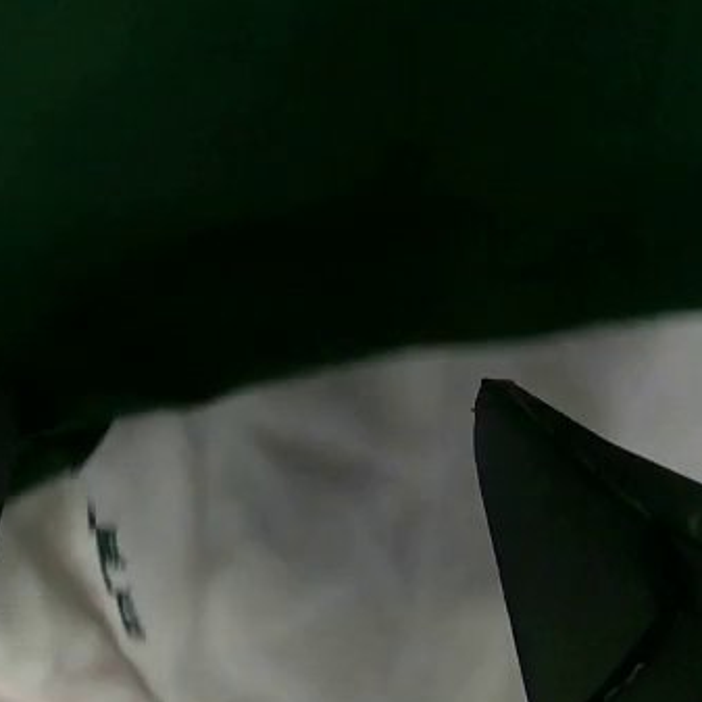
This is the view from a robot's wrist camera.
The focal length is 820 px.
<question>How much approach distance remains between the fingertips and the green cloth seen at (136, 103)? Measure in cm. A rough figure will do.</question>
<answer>Roughly 4 cm.</answer>
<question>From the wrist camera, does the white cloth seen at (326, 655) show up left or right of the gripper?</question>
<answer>Right.</answer>
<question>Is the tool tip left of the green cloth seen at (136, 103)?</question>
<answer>No.</answer>
